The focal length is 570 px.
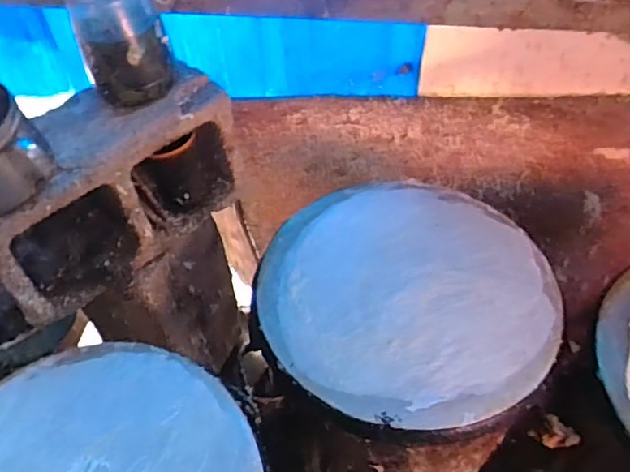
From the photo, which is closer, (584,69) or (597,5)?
(597,5)

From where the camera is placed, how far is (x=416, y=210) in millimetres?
813

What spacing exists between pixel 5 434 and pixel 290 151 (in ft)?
2.199

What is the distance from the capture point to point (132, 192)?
76.0cm

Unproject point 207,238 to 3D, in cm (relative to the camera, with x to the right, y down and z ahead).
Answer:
(-18.5, 0.4, 96.6)

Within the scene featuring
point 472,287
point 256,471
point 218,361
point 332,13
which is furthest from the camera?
point 218,361

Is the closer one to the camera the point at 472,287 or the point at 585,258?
the point at 472,287

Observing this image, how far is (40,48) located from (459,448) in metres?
0.939

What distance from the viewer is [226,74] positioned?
966 millimetres

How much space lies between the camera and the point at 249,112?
3.292 ft

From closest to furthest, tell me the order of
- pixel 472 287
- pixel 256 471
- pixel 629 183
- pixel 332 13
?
1. pixel 256 471
2. pixel 472 287
3. pixel 332 13
4. pixel 629 183

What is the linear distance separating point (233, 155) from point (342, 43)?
0.249 meters

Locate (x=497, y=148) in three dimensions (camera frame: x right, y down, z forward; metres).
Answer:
(0.307, -0.147, 0.976)

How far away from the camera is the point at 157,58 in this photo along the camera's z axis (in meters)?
0.735

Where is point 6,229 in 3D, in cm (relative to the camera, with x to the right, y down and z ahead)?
(-36.6, -0.7, 65.4)

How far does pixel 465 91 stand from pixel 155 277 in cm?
57.7

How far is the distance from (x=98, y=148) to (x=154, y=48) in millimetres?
150

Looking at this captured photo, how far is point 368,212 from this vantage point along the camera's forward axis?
81.6 cm

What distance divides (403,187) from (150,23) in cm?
42.1

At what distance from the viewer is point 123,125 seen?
29.09 inches

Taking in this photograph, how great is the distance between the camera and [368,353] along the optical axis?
2.195 ft

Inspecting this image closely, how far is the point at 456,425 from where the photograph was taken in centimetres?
62.0

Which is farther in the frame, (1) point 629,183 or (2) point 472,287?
(1) point 629,183
